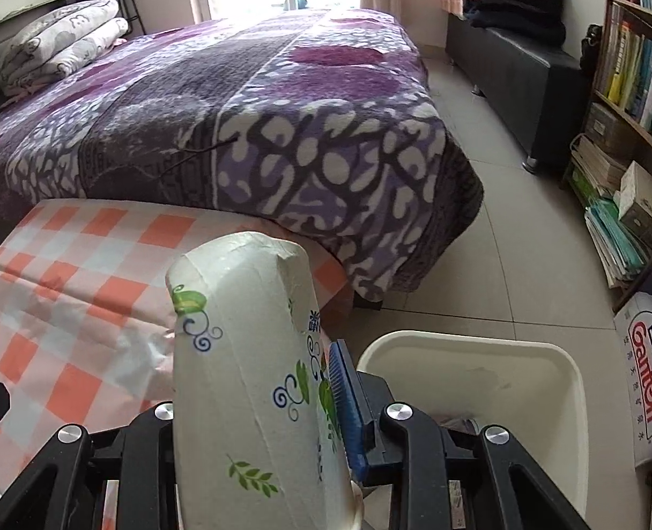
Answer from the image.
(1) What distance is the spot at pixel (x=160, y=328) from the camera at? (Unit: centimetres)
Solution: 26.5 cm.
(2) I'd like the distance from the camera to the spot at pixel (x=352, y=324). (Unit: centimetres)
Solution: 57.6 cm.
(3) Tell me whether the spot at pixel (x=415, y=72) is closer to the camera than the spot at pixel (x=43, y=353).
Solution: No.
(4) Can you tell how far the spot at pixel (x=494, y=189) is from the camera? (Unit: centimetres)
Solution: 84.8 cm.
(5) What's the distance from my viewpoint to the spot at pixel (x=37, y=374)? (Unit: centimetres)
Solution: 22.7 cm.
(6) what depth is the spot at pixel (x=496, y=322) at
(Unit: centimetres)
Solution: 57.3 cm.
